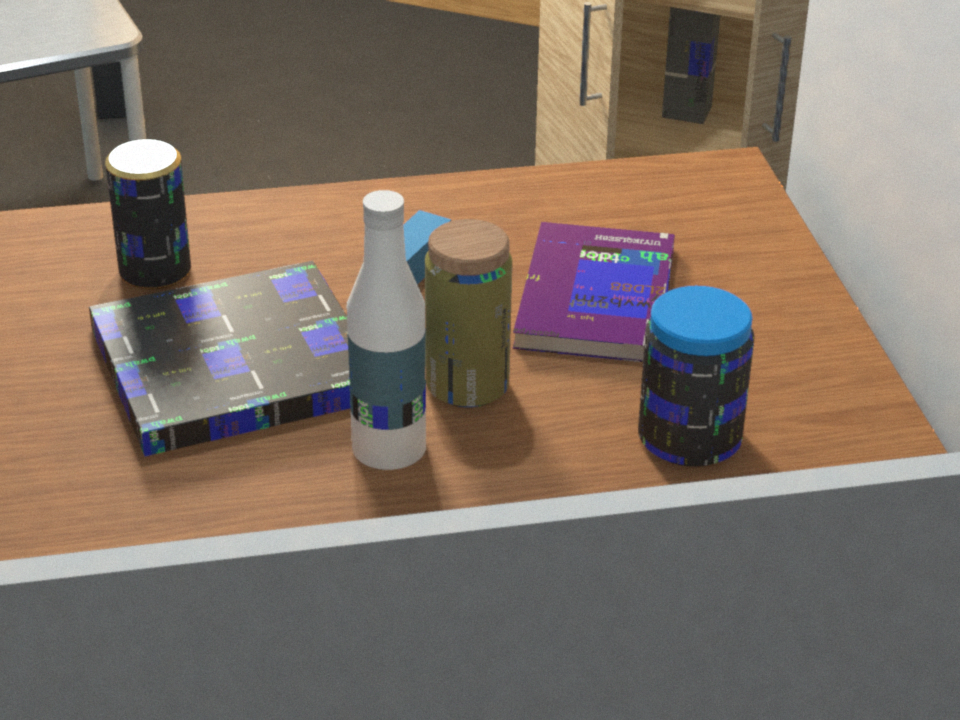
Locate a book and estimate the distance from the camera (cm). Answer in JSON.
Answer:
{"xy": [592, 290], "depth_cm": 166.6}

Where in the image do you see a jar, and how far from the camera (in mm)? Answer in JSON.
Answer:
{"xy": [468, 312], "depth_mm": 1490}

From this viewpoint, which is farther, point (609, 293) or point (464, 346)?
point (609, 293)

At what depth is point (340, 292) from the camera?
1691 mm

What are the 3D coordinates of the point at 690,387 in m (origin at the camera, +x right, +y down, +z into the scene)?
(0.163, 0.021, 1.441)

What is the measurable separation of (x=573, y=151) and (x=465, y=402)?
1.506m

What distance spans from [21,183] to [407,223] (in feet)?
6.552

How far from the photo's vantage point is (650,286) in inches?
65.82

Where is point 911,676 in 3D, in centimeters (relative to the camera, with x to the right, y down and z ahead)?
(28.1, 20.6, 121.5)

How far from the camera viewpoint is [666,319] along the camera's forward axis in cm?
144.1

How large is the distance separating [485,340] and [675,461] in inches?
7.13

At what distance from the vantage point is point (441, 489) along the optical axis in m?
1.467

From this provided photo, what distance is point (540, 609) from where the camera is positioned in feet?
3.665

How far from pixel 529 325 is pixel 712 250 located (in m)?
0.233

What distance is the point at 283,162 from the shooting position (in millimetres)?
3611

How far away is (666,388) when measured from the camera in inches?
57.17

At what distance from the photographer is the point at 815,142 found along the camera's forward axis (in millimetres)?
1865

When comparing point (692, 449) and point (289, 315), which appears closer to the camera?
point (692, 449)
